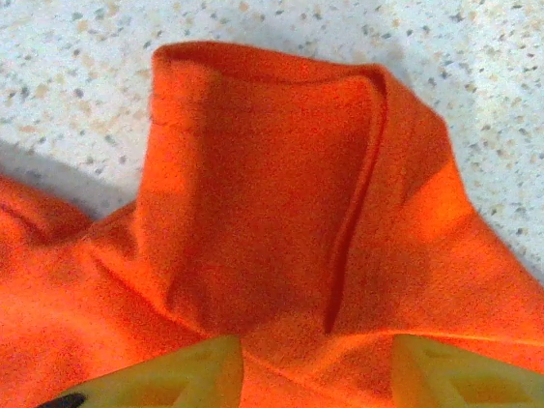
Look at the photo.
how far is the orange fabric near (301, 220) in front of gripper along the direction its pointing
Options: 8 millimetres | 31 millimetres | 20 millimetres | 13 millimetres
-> 31 millimetres
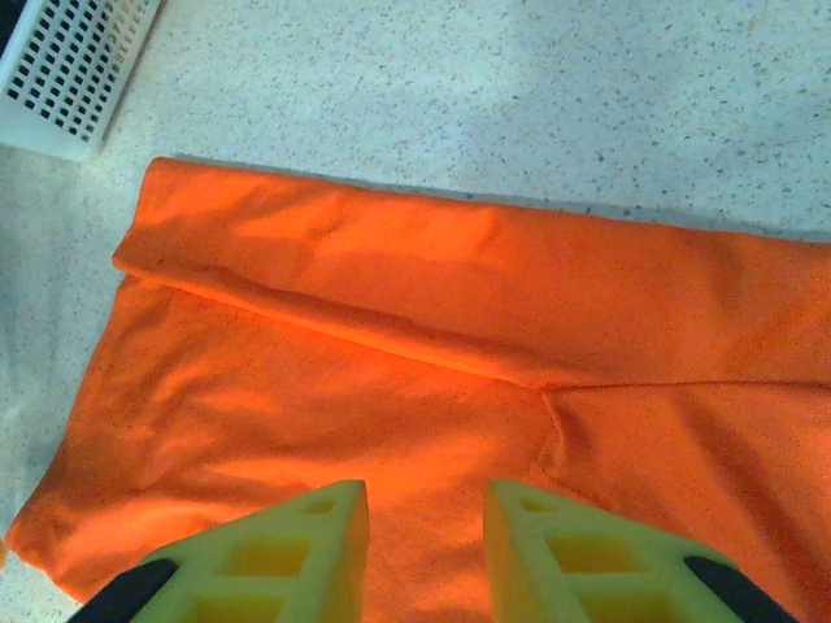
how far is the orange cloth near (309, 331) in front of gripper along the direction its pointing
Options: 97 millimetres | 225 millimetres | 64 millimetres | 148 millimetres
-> 225 millimetres
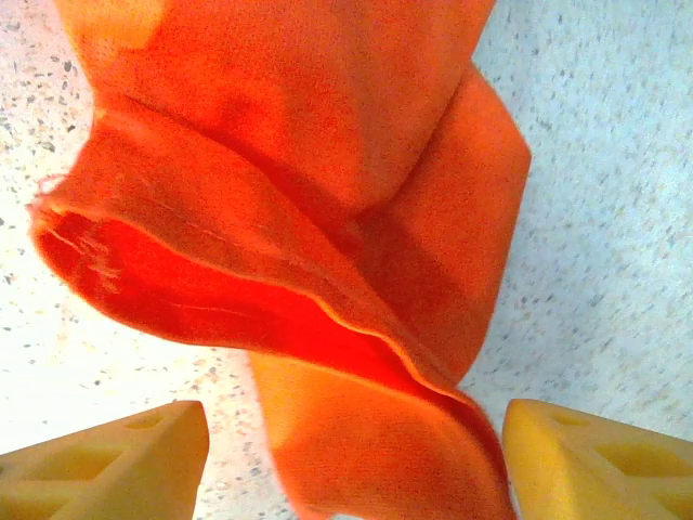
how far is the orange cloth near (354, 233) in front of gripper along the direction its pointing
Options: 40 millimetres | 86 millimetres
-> 86 millimetres
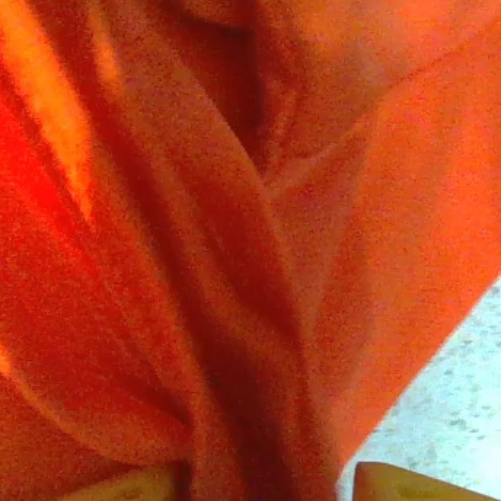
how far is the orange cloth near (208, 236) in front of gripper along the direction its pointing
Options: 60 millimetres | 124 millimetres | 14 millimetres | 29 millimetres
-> 14 millimetres
